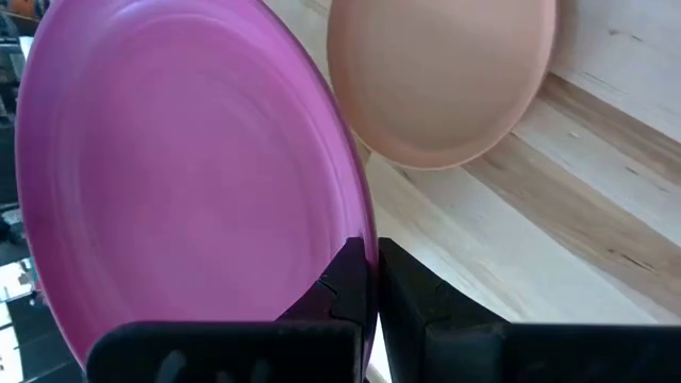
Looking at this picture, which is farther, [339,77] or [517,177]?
[339,77]

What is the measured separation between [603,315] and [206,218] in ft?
0.842

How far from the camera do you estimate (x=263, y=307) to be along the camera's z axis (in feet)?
0.483

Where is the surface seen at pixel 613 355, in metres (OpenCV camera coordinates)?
(0.029, 0.017, 0.036)

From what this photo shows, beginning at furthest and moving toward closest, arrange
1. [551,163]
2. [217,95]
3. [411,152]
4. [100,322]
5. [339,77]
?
[339,77] → [411,152] → [551,163] → [100,322] → [217,95]

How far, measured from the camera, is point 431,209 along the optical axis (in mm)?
304

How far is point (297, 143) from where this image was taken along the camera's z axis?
121 millimetres

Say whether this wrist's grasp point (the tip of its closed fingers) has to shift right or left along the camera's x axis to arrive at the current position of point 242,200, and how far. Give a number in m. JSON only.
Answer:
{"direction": "left", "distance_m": 0.052}

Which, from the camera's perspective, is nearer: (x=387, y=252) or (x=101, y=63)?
(x=387, y=252)

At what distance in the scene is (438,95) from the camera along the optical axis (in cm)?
26.9

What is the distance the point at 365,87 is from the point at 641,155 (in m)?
0.208

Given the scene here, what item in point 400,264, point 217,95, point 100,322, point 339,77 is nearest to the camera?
point 400,264

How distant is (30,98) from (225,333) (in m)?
0.193

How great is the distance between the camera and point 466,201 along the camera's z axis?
277 mm

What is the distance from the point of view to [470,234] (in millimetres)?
283

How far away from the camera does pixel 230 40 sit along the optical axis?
0.122 m

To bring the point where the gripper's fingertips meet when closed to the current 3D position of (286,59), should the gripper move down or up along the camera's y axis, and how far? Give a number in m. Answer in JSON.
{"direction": "up", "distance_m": 0.061}

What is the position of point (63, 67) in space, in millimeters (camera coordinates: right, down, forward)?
(-126, -57, 154)

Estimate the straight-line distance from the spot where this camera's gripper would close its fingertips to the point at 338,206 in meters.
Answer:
0.020

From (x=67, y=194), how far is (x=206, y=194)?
0.284ft

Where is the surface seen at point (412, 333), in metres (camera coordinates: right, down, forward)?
(0.013, 0.027, 0.066)

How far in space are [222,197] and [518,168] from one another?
199mm

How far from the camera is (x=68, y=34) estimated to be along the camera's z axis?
14.7 centimetres

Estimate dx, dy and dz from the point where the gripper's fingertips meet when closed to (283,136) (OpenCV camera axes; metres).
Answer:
(-0.032, -0.040, 0.015)

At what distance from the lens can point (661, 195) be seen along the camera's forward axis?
0.190 m

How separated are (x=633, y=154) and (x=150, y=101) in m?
0.255

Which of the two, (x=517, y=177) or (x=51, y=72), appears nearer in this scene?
(x=51, y=72)
